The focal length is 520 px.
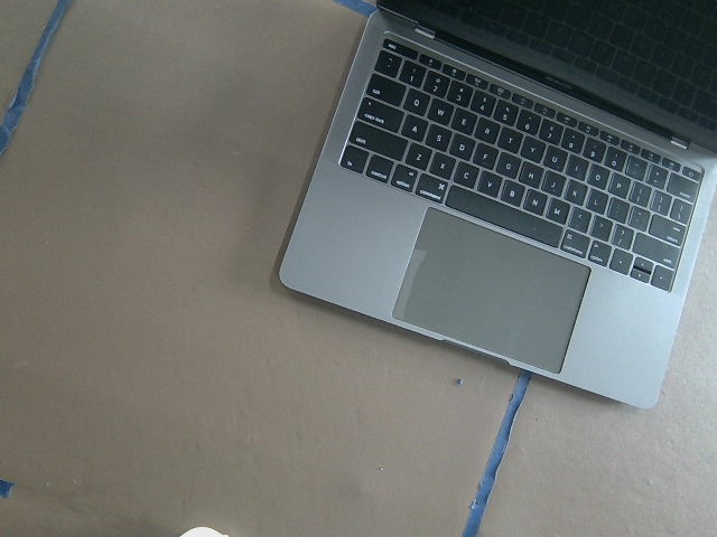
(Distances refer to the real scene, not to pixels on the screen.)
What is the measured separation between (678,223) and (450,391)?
0.226 meters

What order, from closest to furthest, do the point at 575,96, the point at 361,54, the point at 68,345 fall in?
the point at 68,345, the point at 361,54, the point at 575,96

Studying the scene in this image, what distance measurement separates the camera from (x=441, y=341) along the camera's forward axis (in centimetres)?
38.5

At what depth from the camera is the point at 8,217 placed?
1.117 feet

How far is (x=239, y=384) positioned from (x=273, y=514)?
93 millimetres

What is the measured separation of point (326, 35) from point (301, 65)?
30mm

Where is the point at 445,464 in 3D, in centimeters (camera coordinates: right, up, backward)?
(6.3, -14.2, -38.1)

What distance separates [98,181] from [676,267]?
1.426ft

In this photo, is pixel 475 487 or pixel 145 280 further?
pixel 475 487

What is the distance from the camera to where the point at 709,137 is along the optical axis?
1.361 ft

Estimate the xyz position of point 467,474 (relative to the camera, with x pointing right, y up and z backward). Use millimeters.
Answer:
(80, -150, -383)

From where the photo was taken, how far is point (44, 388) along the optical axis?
1.113ft

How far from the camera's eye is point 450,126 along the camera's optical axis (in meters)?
0.387

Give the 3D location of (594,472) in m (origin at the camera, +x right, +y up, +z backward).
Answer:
(0.181, -0.155, -0.400)

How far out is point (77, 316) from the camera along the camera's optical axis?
13.58 inches

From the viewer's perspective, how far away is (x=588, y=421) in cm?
40.1

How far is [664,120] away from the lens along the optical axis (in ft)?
1.358

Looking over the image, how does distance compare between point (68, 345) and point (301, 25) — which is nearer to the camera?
point (68, 345)

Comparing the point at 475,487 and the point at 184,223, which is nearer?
the point at 184,223

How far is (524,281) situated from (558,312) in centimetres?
3.6

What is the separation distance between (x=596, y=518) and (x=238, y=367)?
295 mm

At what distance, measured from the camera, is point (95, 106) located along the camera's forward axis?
13.87 inches

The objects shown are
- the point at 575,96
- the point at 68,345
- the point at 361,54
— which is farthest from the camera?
the point at 575,96
